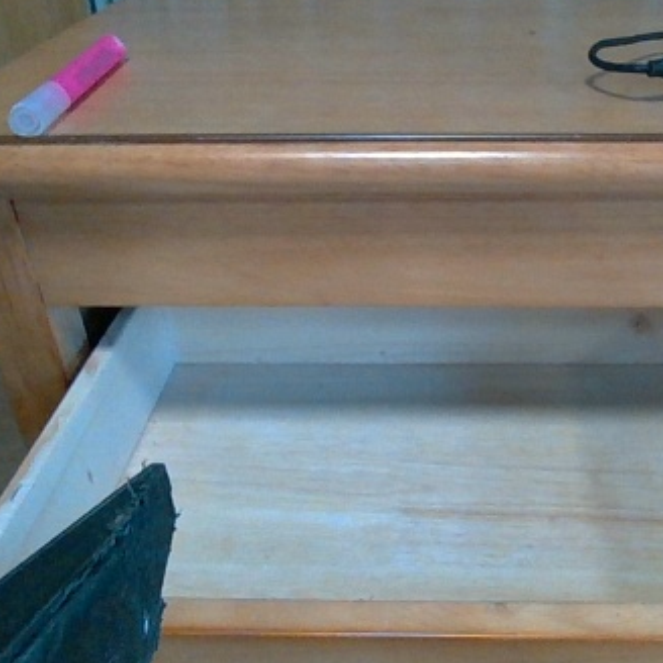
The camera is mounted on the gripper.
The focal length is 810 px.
**Tell me the sideways offset of the drawer at (x=385, y=625) relative to the end effector.
Options: right: 2.1 cm | left: 2.1 cm**
left: 2.1 cm

**Along the gripper's own up/down axis, how far is the drawer at (x=385, y=625) from the gripper's pointing line?
Options: down: 14.7 cm | up: 14.7 cm**
down: 14.7 cm

**How far does the drawer at (x=385, y=625) lie from the point of view of this shot?
Options: 25.6 cm | 17.1 cm**
25.6 cm

